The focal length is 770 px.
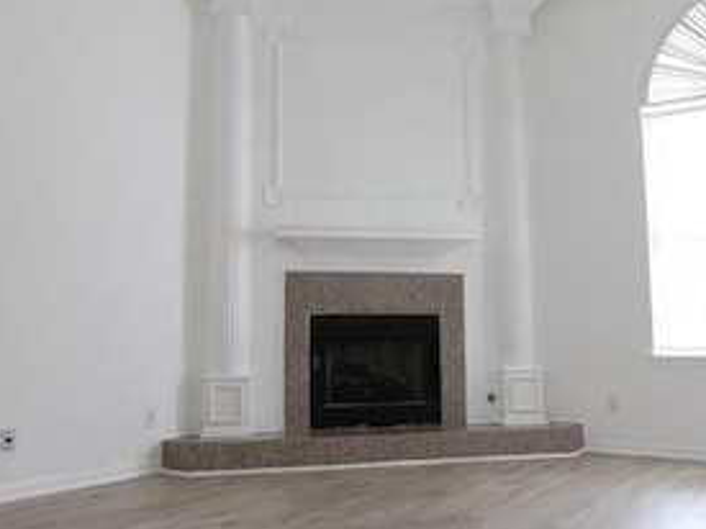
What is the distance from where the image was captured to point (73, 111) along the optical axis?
4847 millimetres

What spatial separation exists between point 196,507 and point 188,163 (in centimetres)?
259

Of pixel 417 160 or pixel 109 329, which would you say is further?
pixel 417 160

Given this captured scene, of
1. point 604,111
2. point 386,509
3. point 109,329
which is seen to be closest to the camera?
point 386,509

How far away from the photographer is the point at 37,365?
4572 mm

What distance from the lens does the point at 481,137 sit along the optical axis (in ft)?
20.2

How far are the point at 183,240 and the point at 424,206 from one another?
184 centimetres

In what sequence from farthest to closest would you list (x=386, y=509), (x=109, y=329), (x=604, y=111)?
(x=604, y=111) → (x=109, y=329) → (x=386, y=509)

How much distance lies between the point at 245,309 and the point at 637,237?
294 cm

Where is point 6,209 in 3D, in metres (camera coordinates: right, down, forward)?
(-1.98, -0.32, 4.44)

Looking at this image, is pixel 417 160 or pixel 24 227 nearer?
pixel 24 227

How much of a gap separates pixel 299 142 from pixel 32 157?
197cm

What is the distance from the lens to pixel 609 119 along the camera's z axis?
5902 millimetres

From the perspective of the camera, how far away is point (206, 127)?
5.70 metres

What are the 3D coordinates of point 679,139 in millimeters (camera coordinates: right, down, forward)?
(2462, -946, 5769)

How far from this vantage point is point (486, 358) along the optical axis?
6.00 meters

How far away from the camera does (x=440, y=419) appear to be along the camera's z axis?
5852mm

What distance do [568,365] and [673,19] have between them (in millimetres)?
2729

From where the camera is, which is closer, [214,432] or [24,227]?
[24,227]

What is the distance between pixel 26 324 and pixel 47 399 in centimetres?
46

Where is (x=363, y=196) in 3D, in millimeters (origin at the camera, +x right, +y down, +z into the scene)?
(80, -526, 5885)

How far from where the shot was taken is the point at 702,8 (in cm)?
565

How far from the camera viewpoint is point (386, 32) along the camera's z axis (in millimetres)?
6047
